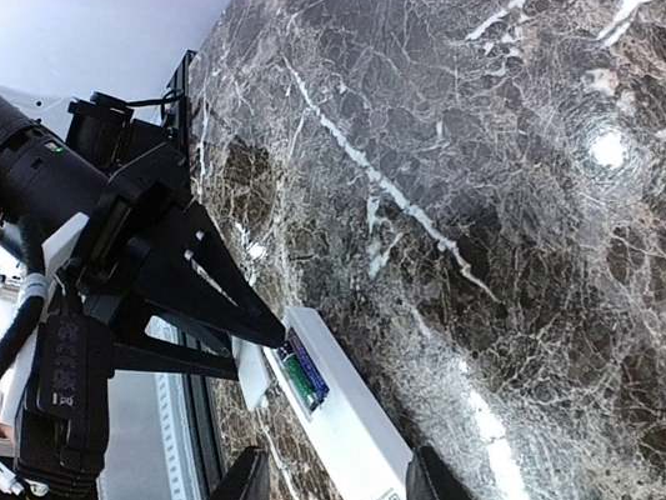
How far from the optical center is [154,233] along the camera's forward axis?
0.154 m

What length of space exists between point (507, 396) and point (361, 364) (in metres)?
0.081

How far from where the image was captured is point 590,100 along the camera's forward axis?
141mm

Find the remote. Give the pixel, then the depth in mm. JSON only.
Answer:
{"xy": [350, 435], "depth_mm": 177}

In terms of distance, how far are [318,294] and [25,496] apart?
94.5cm

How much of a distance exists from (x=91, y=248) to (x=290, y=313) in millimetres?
114

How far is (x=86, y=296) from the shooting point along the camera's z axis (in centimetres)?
15.2

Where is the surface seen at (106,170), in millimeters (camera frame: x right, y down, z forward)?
(-266, -93, 450)

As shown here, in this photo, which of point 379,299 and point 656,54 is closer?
point 656,54

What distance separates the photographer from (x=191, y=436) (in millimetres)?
341

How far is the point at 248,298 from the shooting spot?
0.202 meters

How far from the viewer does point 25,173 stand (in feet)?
0.466

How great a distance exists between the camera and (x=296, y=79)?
316mm

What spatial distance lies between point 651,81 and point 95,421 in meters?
0.214

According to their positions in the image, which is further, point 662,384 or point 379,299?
point 379,299

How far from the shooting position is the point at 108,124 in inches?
16.71

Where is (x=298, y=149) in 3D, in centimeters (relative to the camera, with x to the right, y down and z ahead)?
(-2.5, -7.0, 29.4)

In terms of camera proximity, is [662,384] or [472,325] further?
[472,325]
